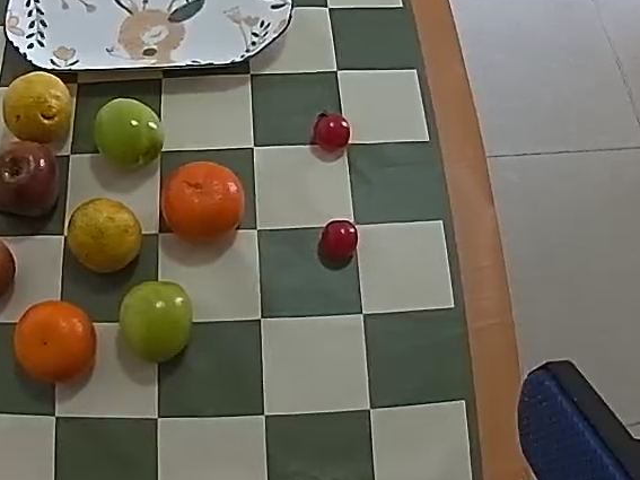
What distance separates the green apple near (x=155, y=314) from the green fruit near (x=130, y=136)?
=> 14.6 centimeters or so.
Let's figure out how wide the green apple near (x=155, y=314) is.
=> About 5.2 centimeters.
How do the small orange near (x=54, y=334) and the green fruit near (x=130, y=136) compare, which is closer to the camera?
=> That would be the small orange.
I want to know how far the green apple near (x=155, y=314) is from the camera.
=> The green apple near (x=155, y=314) sits about 48.1 centimeters away.
